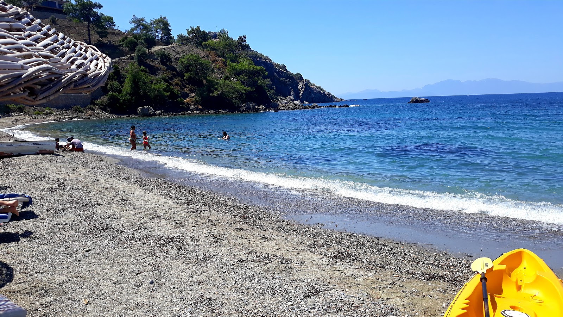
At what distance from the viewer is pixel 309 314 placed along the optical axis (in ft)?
13.8

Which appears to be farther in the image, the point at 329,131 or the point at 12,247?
the point at 329,131

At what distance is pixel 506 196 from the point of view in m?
10.2

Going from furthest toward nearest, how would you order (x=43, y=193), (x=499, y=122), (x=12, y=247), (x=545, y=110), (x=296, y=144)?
(x=545, y=110)
(x=499, y=122)
(x=296, y=144)
(x=43, y=193)
(x=12, y=247)

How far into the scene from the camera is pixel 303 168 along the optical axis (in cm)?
1580

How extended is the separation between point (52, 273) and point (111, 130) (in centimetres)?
3383

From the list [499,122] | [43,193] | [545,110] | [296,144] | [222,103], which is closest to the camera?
[43,193]

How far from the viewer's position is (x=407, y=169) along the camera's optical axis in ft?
48.5

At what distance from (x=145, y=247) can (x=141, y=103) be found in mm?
64537

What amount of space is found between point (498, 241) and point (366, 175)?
22.5ft

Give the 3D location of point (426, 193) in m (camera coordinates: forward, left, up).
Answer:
(10.88, -4.56, -1.10)

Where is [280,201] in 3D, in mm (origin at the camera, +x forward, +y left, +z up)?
(10531, 27, -1314)

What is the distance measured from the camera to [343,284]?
497cm

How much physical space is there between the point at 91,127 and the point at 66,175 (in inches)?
1182

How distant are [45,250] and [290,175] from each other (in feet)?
30.4

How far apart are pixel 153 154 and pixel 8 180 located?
958 cm

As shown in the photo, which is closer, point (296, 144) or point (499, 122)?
point (296, 144)

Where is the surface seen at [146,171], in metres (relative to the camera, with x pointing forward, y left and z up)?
(15.16, 5.94, -0.56)

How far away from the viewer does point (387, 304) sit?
4.44 metres

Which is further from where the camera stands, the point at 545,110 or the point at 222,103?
the point at 222,103

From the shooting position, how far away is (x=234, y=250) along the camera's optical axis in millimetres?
6164

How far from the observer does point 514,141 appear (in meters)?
21.5

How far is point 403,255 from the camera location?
656 cm
